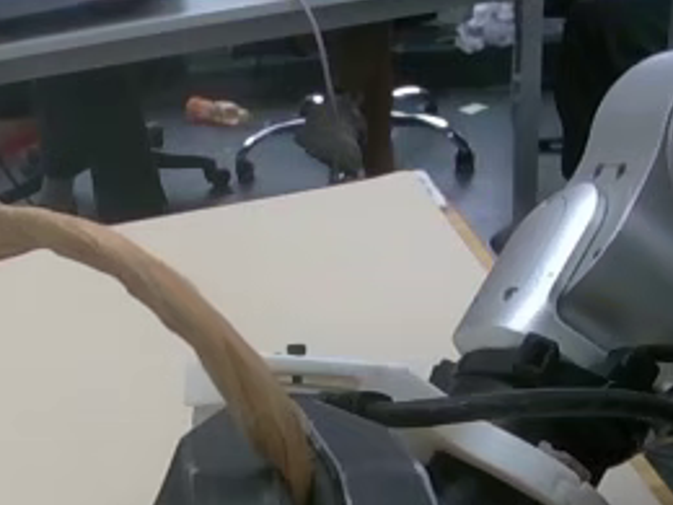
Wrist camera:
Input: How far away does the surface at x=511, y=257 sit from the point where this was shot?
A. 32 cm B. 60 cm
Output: A
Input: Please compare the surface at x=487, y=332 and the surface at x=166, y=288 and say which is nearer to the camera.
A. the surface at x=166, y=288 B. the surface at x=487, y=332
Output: A
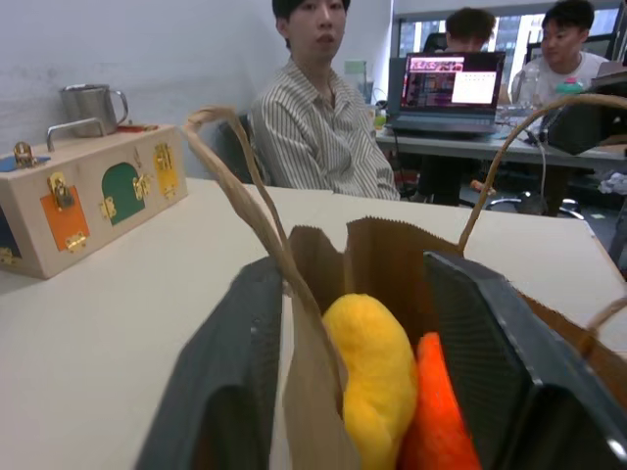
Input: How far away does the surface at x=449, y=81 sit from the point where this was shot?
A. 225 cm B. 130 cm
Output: B
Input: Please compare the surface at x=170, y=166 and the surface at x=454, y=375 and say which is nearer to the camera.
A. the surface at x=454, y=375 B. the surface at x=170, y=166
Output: A
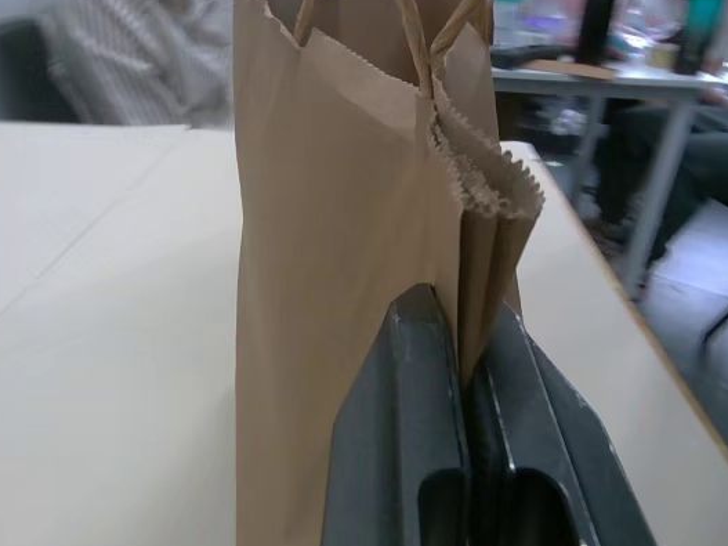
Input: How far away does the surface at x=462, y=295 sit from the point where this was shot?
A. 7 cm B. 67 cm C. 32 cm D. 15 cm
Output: A
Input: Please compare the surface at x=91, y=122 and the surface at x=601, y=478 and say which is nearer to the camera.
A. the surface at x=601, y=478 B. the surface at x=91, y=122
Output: A
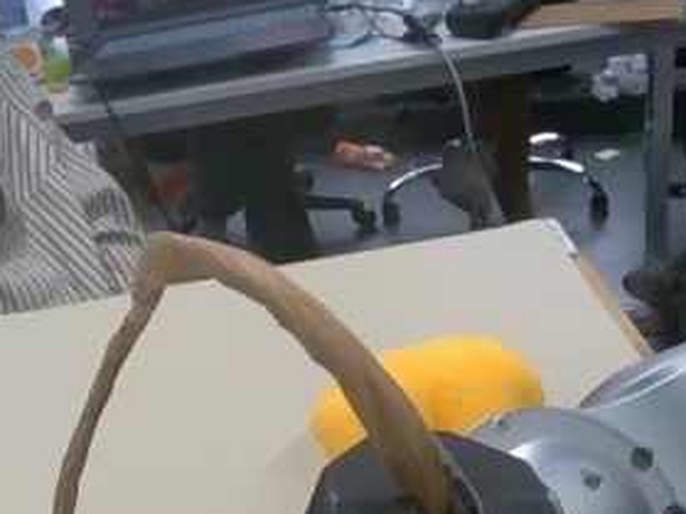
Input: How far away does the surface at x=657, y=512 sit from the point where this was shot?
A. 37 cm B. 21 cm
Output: B
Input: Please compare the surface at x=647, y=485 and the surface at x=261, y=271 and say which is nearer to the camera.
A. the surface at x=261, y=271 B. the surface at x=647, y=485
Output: A
